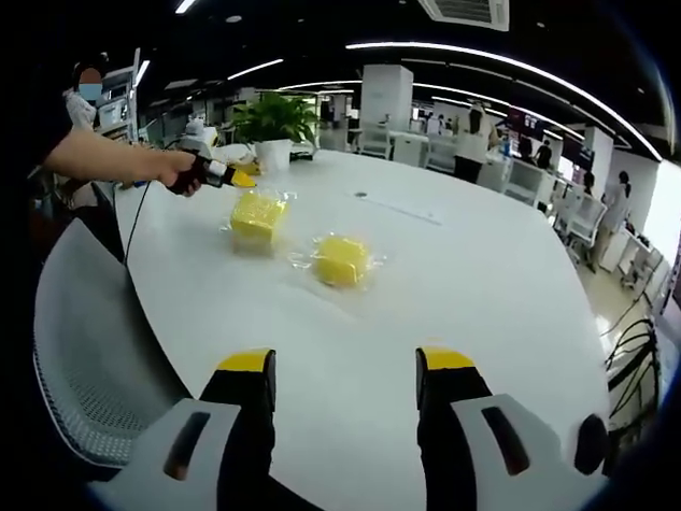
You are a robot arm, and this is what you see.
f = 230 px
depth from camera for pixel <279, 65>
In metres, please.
4.162 metres.
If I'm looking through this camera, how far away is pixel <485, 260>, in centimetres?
39.7 centimetres.
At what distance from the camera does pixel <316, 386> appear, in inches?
8.0 inches.
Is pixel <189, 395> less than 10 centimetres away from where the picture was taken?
No.
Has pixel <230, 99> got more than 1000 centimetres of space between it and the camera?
No.
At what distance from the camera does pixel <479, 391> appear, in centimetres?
6.1 centimetres.
